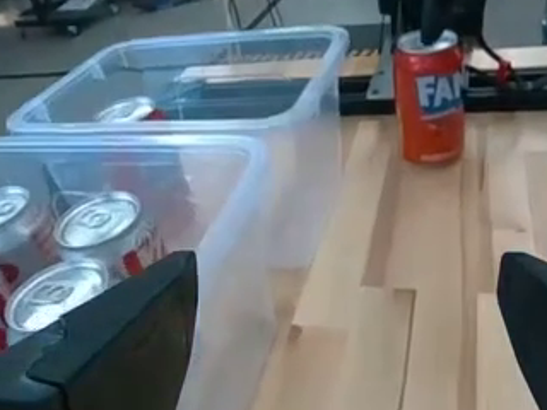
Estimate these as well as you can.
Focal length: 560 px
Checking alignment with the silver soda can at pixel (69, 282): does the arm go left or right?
left

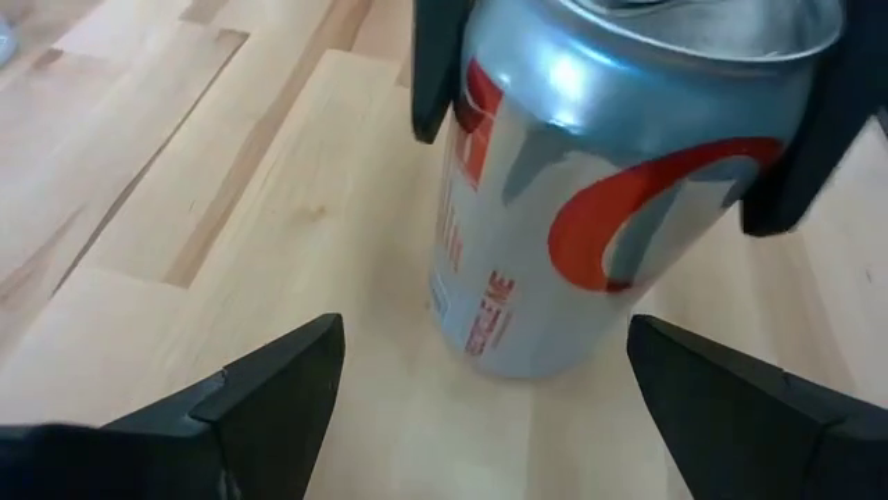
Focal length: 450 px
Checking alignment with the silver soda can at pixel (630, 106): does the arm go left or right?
right

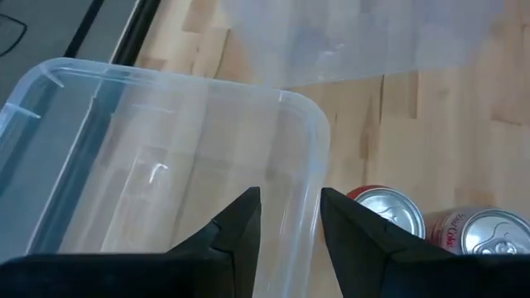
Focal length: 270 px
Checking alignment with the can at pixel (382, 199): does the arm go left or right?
right

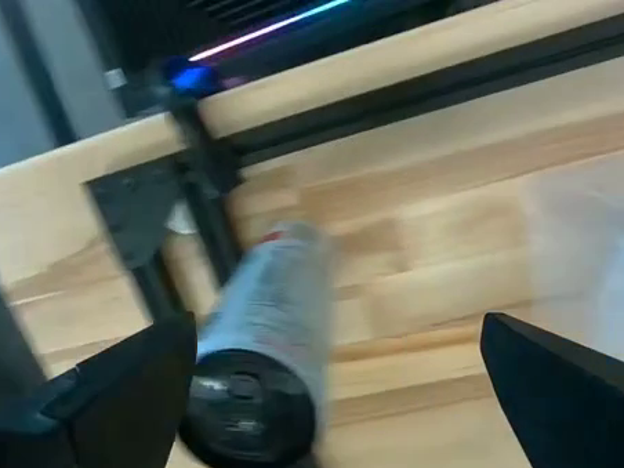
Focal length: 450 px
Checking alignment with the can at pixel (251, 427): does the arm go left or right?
left

